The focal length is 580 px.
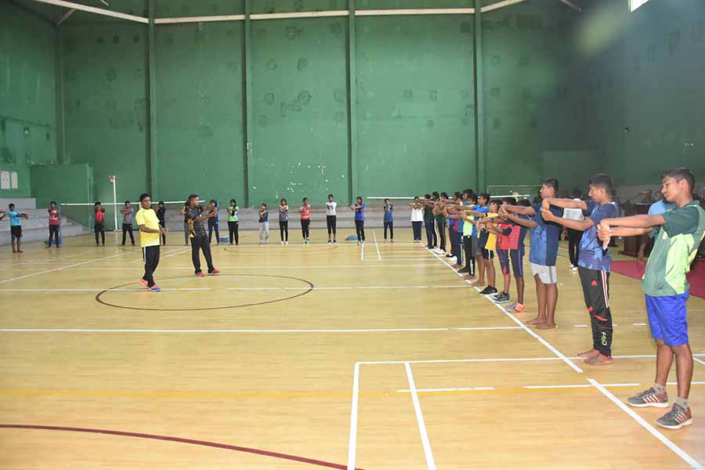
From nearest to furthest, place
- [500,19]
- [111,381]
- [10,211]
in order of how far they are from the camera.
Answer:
[111,381]
[10,211]
[500,19]

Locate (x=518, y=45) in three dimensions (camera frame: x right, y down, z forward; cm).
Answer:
(914, -1038, 3209)

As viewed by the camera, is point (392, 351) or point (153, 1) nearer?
point (392, 351)

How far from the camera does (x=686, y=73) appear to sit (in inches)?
804

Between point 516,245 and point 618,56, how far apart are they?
68.9 ft

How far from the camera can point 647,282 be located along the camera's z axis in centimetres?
471

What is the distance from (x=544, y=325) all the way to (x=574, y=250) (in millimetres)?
8086

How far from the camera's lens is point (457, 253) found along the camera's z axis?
14.6 m

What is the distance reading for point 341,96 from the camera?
32656 millimetres

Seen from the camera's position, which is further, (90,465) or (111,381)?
(111,381)

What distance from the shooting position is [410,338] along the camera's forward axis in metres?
7.64

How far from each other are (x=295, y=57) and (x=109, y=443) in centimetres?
3052

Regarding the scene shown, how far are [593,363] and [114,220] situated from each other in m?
31.0

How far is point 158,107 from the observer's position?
32906 mm

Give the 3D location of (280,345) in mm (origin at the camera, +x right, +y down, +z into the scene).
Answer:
(-906, 1401, 7391)

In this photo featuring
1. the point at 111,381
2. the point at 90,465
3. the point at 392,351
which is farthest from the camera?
the point at 392,351

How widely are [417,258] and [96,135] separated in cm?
2365

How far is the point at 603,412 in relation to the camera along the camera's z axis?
484 centimetres

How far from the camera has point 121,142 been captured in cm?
3303

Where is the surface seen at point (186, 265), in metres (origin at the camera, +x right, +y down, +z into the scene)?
(-4.65, 0.85, 16.42)

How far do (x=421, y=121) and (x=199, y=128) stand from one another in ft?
40.8

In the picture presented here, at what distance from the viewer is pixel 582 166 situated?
100 feet
